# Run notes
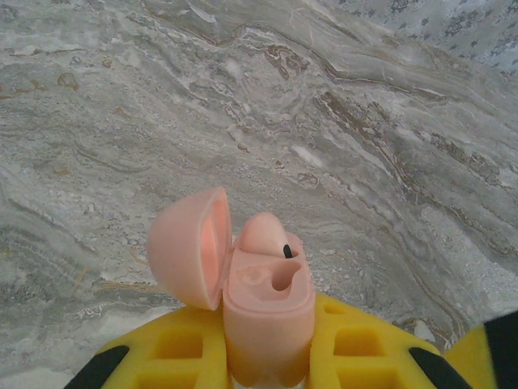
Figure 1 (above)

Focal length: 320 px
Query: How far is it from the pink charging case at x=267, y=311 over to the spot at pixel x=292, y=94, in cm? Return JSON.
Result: {"value_cm": 29.1}
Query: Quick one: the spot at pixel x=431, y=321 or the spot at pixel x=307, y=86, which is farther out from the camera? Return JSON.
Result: {"value": "spot at pixel x=307, y=86"}
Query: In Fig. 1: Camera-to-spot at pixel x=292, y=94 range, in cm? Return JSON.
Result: {"value_cm": 32.2}
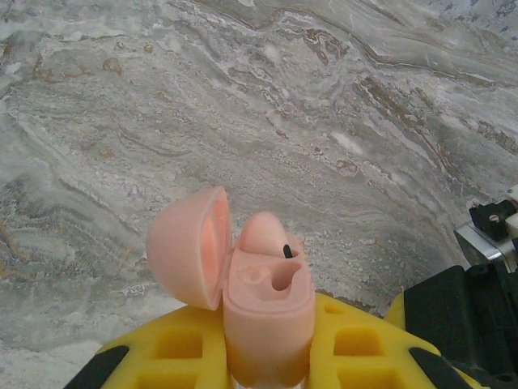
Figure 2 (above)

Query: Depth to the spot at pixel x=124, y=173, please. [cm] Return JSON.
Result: {"value_cm": 20.8}
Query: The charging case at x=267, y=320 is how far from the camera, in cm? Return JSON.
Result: {"value_cm": 6.0}
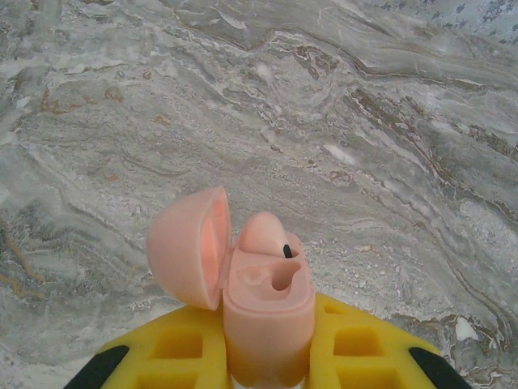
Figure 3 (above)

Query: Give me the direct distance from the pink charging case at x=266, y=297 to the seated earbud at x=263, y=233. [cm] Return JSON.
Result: {"value_cm": 1.9}
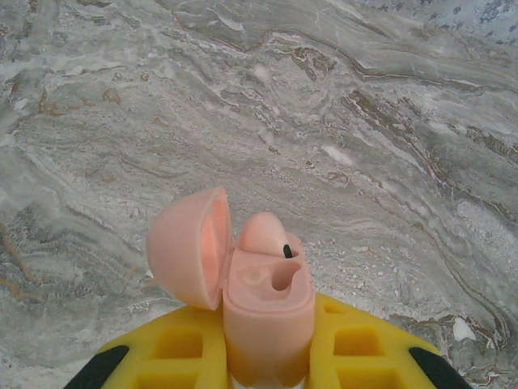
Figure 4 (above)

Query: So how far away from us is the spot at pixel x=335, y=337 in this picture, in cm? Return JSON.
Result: {"value_cm": 6.7}
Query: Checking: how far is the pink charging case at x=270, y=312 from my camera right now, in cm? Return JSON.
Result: {"value_cm": 6.0}
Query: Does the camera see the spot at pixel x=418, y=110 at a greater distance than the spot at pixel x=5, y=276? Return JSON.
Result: {"value": true}
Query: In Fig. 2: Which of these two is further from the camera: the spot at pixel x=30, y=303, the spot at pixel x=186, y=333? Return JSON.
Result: {"value": "spot at pixel x=30, y=303"}
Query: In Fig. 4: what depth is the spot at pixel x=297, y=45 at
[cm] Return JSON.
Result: {"value_cm": 35.0}
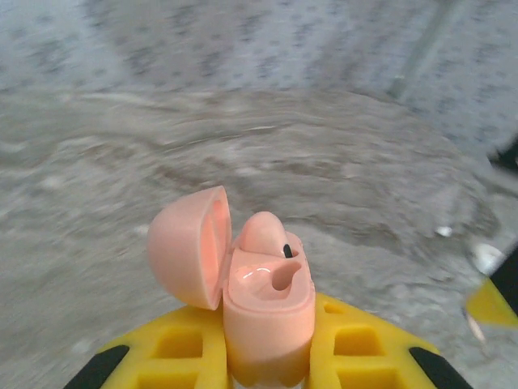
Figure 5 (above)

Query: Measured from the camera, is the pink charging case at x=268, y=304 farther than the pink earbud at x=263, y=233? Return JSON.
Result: {"value": false}
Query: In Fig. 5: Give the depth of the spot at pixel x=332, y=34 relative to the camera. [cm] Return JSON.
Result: {"value_cm": 62.6}
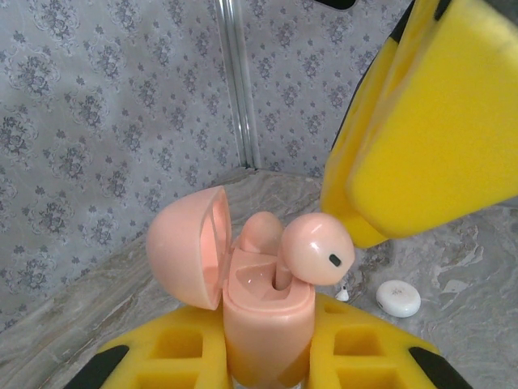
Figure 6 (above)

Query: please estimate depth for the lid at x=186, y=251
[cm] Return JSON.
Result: {"value_cm": 6.1}
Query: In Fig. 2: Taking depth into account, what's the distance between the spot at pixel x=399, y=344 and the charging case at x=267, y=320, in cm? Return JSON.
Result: {"value_cm": 2.7}
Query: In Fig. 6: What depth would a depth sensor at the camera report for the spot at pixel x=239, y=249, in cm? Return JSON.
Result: {"value_cm": 8.6}
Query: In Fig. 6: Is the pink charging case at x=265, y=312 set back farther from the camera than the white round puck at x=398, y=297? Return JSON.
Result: {"value": false}
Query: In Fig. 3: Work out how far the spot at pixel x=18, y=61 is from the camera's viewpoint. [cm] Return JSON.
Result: {"value_cm": 24.1}
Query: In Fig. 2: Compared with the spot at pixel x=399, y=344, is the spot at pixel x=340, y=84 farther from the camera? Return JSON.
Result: {"value": true}
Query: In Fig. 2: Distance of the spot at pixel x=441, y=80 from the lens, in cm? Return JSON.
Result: {"value_cm": 37.8}
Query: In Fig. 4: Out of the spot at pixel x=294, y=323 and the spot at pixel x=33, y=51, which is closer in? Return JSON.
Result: {"value": "spot at pixel x=294, y=323"}
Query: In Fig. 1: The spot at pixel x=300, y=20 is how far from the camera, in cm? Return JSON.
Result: {"value_cm": 38.5}
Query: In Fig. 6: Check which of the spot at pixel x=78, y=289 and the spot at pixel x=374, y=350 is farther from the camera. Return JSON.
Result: {"value": "spot at pixel x=78, y=289"}
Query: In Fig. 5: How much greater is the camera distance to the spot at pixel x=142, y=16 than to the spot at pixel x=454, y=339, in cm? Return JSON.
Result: {"value_cm": 10.8}
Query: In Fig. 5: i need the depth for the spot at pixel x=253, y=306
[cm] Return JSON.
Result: {"value_cm": 6.2}
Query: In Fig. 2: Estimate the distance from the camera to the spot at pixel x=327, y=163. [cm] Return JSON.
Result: {"value_cm": 26.9}
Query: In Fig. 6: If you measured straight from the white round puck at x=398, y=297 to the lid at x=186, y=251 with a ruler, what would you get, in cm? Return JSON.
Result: {"value_cm": 37.1}
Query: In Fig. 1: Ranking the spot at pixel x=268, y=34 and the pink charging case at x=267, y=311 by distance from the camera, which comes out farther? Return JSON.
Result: {"value": "spot at pixel x=268, y=34"}
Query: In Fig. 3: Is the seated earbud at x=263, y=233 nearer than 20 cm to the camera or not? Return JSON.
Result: {"value": true}
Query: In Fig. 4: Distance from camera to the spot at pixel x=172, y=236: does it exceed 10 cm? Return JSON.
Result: {"value": false}
